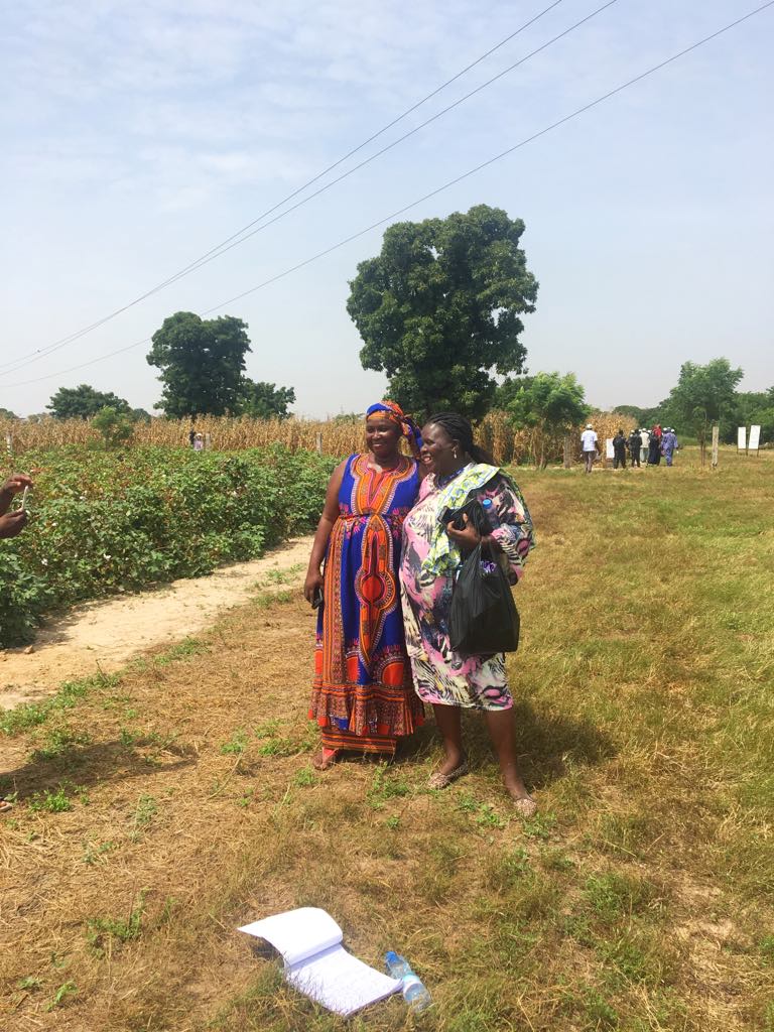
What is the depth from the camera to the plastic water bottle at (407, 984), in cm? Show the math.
Edges: (386, 953), (425, 1008)
Real size parallel to the image plane ≈ 19.3 cm
Apparent size = √((425 - 386)² + (1008 - 953)²) = 67 px
Focal length ≈ 750 px
Distance = focal length · real size / apparent size = 750 · 19.3 / 67 = 216.0 cm
